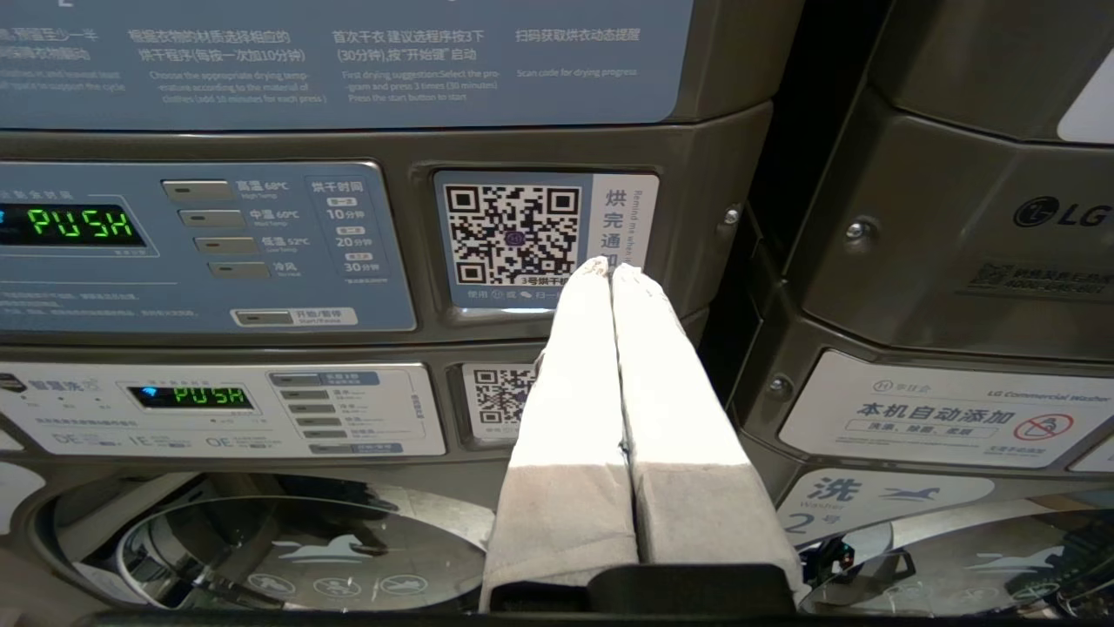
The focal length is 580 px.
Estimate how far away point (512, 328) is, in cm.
31.7
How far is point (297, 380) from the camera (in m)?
0.34
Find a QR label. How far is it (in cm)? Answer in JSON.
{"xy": [497, 381], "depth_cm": 35.4}
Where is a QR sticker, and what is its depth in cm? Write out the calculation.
Pixel: (512, 220)
Edge pixels: (449, 235), (578, 235)
Apparent span = 578 - 449 = 129 px
Actual span ≈ 6.0 cm
Depth = focal length × actual span / apparent span = 580 × 6.0 / 129 = 27.0 cm
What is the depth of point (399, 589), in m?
0.65
